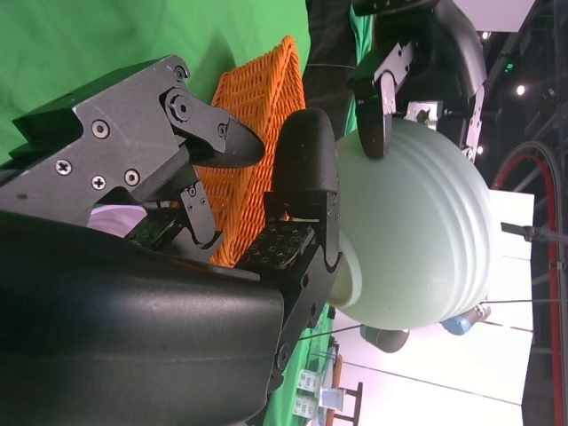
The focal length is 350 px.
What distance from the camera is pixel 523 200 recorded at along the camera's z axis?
5.925 ft

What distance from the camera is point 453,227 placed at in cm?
24.6

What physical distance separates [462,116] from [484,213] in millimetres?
84

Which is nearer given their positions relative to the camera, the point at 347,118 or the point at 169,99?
the point at 169,99

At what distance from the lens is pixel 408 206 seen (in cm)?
25.2

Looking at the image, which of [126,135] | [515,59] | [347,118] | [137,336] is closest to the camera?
[137,336]

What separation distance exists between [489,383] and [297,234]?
1.936m

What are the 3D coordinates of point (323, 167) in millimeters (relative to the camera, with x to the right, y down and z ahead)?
(16, -20, 157)

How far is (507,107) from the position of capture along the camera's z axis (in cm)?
481.2

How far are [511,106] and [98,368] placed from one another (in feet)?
19.077

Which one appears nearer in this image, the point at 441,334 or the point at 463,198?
the point at 463,198

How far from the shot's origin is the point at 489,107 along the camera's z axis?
4.986m

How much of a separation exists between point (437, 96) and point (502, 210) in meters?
1.821

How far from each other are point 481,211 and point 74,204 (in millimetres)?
252

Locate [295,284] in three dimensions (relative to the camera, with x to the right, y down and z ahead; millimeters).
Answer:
(3, 26, 126)

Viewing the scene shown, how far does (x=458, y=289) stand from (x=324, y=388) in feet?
2.336

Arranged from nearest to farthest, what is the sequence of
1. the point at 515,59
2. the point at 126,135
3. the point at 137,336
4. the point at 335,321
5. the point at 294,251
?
the point at 137,336, the point at 126,135, the point at 294,251, the point at 335,321, the point at 515,59

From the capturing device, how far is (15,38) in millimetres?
172

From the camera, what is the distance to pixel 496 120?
498.4 cm

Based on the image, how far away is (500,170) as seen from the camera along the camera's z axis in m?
4.872

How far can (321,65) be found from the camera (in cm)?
107.5

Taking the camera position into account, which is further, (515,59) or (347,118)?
(515,59)

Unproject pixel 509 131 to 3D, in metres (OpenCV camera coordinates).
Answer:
(3.081, -1.117, 4.759)
